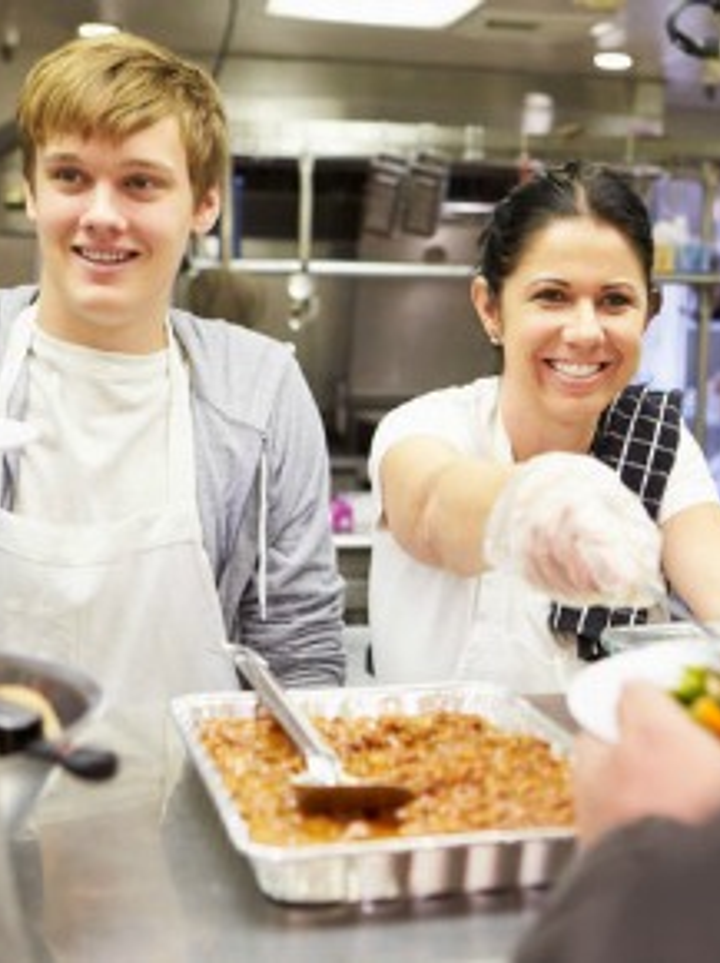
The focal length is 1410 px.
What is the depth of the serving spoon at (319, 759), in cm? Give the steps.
Edge pixels: (228, 645), (406, 804)
True size across the line of sight ≈ 20.0 cm
Apparent size = √((406 - 228)² + (804 - 645)²) = 239 px
Depth = focal length × true size / apparent size = 1410 × 20.0 / 239 = 118.0 cm
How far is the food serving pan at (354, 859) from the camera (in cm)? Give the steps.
Edge pixels: (186, 758), (571, 740)
True size across the line of sight ≈ 28.9 cm
Apparent size = √((571 - 186)² + (758 - 740)²) = 385 px
Depth = focal length × true size / apparent size = 1410 × 28.9 / 385 = 105.8 cm
